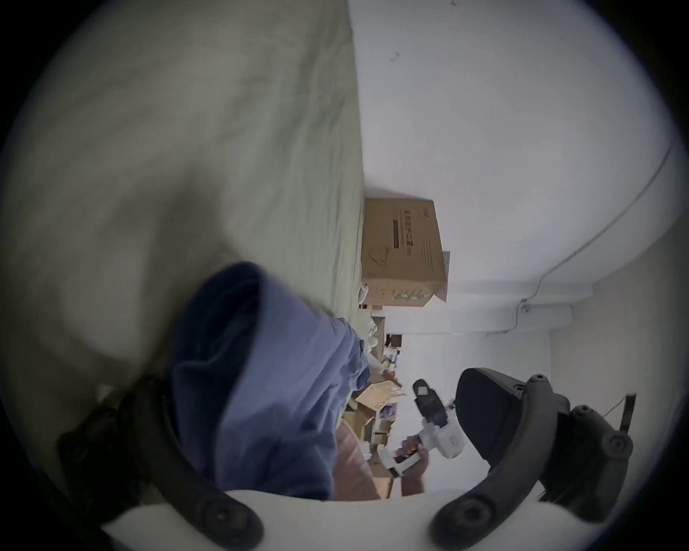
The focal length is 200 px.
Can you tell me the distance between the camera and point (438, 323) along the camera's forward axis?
3204mm

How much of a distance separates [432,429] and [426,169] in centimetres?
124.5

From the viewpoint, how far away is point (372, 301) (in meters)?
1.46

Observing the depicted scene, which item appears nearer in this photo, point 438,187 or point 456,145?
point 456,145

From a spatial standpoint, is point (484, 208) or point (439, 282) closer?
point (439, 282)

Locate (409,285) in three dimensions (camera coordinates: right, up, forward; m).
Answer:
(0.373, -0.051, 1.131)

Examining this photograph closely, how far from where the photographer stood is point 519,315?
10.112ft

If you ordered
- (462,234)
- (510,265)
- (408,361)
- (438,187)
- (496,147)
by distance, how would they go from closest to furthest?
(496,147) < (438,187) < (462,234) < (510,265) < (408,361)

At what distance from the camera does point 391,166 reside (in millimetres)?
1071

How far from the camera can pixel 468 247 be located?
5.813 ft

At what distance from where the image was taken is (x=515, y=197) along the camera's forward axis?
1063 mm

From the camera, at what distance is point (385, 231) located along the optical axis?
1224 millimetres

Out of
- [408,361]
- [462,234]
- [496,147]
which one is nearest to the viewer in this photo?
[496,147]

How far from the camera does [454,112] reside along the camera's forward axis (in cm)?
67.7

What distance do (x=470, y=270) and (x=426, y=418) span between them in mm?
2297

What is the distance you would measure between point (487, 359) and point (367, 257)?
3435 mm

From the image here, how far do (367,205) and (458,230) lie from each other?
85.7cm

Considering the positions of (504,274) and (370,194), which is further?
(504,274)

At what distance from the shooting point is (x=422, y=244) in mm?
1168

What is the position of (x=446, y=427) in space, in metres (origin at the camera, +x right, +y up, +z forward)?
(0.225, -0.332, 0.333)

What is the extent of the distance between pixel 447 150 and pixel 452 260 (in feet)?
4.62

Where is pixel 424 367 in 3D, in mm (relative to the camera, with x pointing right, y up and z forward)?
(1326, -1509, 3018)

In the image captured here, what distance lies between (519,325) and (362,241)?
4.03 meters
